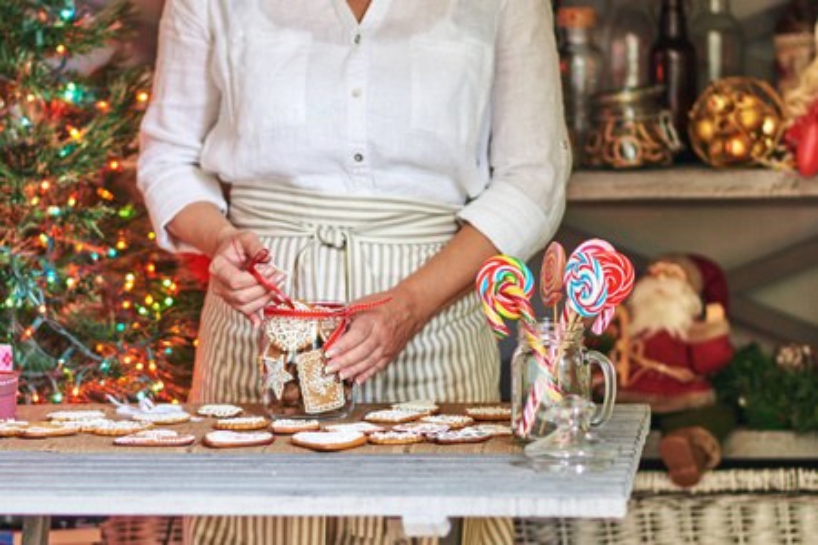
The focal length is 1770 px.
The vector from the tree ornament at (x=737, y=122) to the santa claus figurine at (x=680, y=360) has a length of 0.4 meters.
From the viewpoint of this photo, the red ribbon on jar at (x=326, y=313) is 2.1 meters away.
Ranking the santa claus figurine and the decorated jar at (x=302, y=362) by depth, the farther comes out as the santa claus figurine.
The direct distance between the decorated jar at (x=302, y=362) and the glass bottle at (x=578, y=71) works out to 1.1 meters.
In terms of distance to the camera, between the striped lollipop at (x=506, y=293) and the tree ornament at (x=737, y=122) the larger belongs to the tree ornament.
